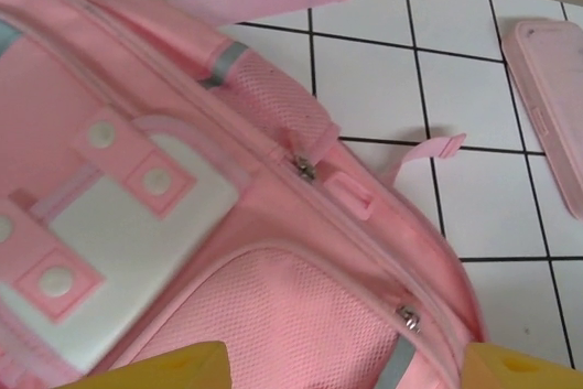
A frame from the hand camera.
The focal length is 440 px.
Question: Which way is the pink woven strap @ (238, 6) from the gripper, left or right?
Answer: left

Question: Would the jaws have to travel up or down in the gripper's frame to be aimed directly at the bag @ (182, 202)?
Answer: down

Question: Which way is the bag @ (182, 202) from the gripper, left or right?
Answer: left

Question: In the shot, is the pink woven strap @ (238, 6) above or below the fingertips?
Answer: above

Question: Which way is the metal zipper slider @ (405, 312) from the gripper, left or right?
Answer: right

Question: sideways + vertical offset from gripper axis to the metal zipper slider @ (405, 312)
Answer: right by 2.9cm, down by 6.8cm

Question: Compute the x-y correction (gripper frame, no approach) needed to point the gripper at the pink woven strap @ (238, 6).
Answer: left by 8.8cm, up by 6.0cm

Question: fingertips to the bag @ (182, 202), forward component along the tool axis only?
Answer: 12.1cm

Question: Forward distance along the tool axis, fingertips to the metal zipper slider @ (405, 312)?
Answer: 9.7cm

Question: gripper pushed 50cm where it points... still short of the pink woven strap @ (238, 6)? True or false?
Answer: false

